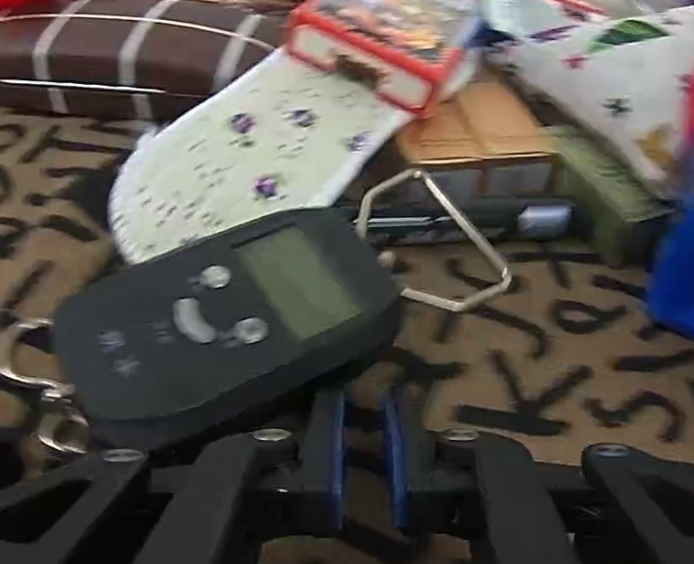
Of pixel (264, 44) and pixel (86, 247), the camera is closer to pixel (86, 247).
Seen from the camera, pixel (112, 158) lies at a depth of 20.8 centimeters.
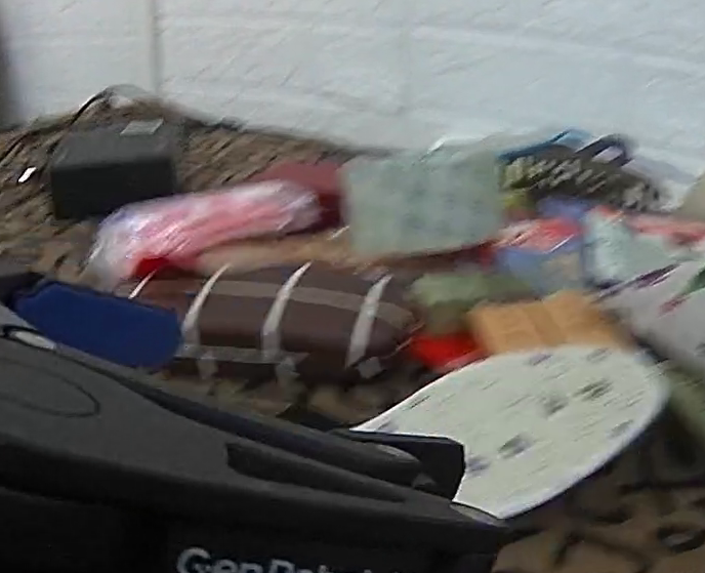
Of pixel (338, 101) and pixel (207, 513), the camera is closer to pixel (207, 513).
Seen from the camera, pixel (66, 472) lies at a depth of 6.8 centimeters.
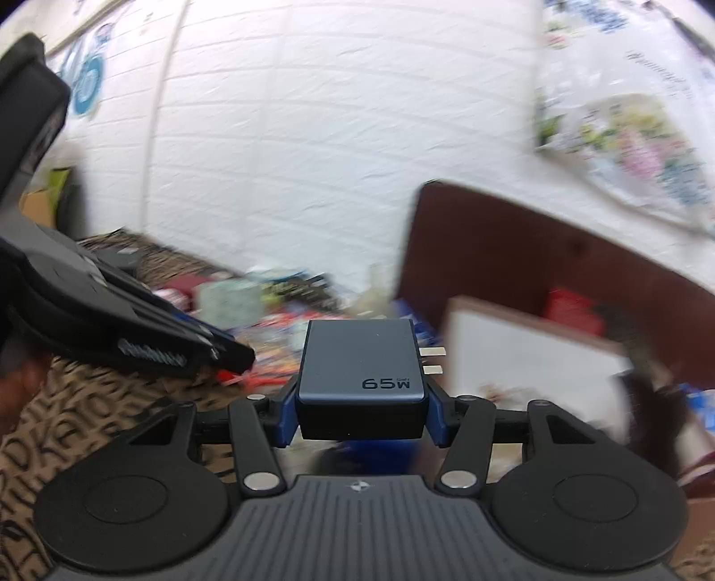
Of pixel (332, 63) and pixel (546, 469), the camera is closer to pixel (546, 469).
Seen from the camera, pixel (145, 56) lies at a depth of 49.3 centimeters.
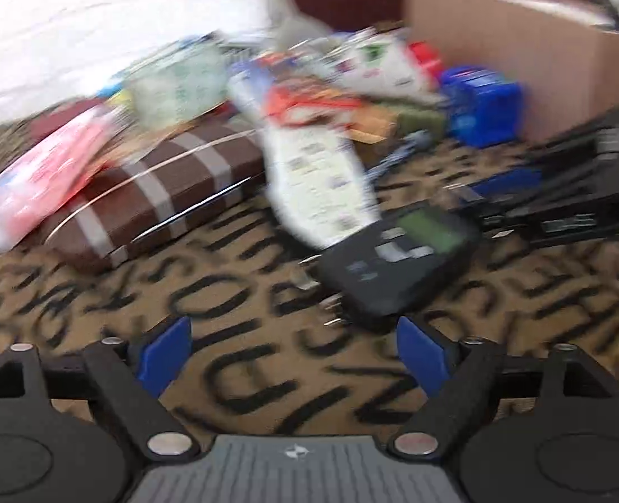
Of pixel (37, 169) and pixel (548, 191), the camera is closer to pixel (548, 191).
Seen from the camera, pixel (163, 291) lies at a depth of 17.3 centimeters.
